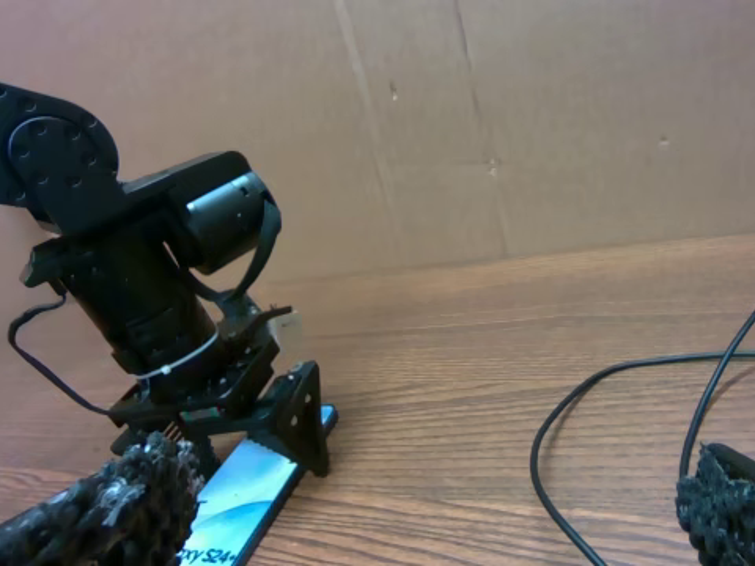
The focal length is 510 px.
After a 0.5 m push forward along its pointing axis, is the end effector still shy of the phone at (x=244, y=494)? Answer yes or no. no
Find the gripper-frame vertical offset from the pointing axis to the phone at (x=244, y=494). down 0.225 m
